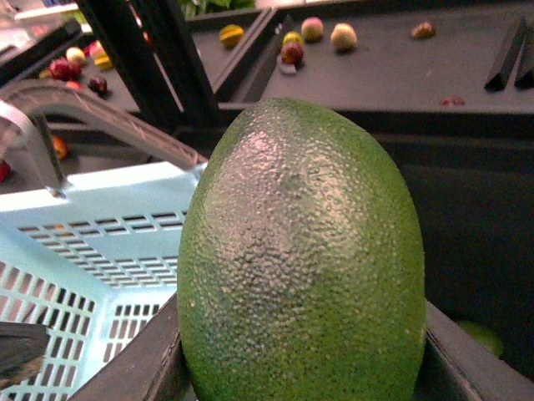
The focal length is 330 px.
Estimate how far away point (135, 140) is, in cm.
22.4
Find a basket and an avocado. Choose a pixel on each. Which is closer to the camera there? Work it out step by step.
Basket: at (89, 255), depth ≈ 36.0 cm
Avocado: at (301, 259), depth ≈ 6.1 cm
Depths: 6.1 < 36.0
Closer to the camera: avocado
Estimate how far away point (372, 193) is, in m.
0.07
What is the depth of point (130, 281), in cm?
41.5
